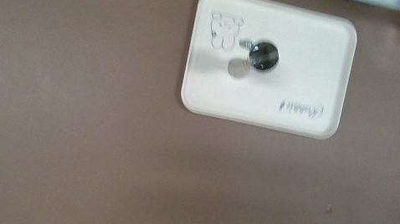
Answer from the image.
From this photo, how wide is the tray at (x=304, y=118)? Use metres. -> Around 0.313 metres
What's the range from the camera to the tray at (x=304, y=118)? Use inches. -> Around 24.1 inches
